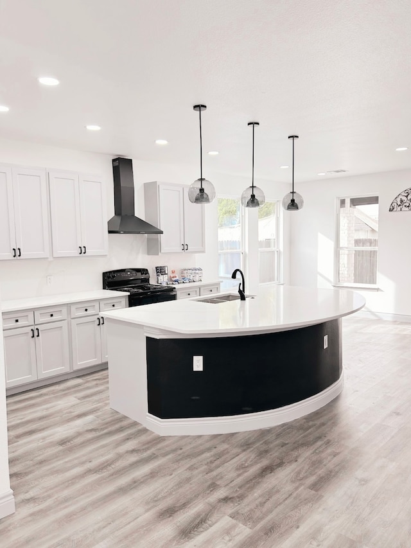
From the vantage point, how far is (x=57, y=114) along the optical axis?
370cm

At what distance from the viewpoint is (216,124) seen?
4.14m

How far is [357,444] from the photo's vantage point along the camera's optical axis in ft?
10.1

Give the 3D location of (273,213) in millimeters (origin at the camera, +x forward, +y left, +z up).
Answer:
(8695, -1450, 1280)

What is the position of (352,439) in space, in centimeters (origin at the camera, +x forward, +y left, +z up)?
(314, -112, -127)

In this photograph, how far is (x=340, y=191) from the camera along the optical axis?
8086mm

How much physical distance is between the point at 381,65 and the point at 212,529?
3.05 meters

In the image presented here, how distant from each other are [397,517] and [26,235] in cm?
412

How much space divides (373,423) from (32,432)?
284 centimetres

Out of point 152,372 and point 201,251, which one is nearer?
point 152,372

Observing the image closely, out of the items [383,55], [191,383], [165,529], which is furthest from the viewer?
[191,383]

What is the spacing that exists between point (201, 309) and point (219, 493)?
5.15 ft

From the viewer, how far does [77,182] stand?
16.1ft

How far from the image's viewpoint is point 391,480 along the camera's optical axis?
8.54 feet

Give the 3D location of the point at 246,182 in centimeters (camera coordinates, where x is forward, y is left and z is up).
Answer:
(782, -78, 174)

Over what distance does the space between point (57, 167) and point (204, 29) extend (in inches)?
130

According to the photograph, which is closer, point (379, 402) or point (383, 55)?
point (383, 55)

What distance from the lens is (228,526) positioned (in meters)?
2.21

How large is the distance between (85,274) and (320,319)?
3.34m

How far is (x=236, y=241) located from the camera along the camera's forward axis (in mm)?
7809

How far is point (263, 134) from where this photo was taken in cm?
456

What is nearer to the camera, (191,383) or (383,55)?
(383,55)

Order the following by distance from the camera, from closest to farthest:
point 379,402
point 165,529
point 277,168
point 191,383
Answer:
point 165,529 < point 191,383 < point 379,402 < point 277,168
